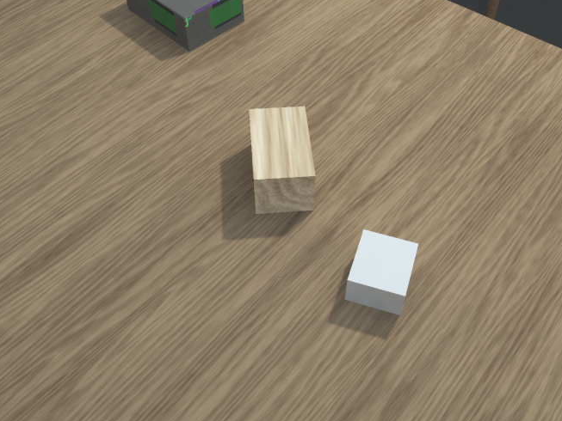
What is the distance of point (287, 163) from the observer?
16.01 inches

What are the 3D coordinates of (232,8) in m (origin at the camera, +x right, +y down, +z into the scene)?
(-0.041, -0.174, 0.541)

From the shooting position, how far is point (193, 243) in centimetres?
41.1

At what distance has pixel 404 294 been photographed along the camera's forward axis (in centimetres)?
36.0

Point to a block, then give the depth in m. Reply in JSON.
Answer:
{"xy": [381, 271], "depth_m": 0.370}

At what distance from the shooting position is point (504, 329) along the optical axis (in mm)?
370

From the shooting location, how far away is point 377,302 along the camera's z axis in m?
0.375

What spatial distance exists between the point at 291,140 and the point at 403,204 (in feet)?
0.290

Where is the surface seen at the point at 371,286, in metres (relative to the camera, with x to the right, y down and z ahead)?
(0.052, 0.044, 0.364)

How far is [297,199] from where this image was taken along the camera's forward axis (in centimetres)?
41.7

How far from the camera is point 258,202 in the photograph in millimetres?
416

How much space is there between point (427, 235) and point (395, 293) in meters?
0.068

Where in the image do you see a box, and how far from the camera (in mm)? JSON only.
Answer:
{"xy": [184, 0], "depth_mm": 524}

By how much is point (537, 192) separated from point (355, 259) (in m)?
0.154

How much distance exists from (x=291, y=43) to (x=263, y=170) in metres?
0.184

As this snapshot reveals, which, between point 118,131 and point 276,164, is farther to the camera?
point 118,131

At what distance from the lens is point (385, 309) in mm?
378
